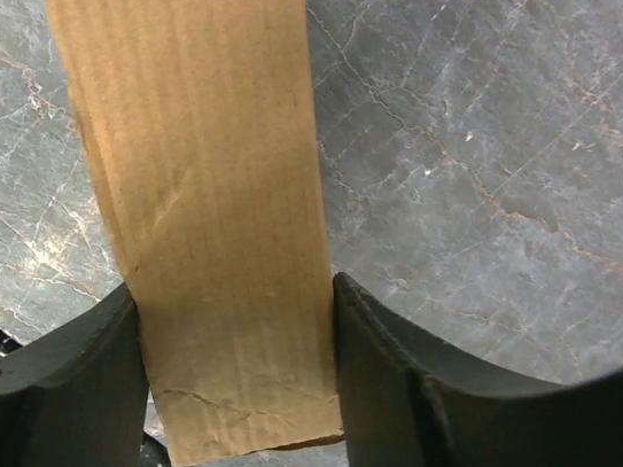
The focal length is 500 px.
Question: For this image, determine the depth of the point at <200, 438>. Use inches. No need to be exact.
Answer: That's 5 inches.

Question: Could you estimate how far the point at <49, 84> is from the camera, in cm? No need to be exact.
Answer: 17 centimetres from the camera.

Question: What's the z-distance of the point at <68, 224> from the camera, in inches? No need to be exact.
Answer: Estimated at 8 inches.

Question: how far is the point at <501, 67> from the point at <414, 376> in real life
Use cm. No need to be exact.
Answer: 19 centimetres

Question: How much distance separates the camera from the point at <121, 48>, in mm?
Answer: 92 millimetres, roughly.

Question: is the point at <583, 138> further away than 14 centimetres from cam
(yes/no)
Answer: yes

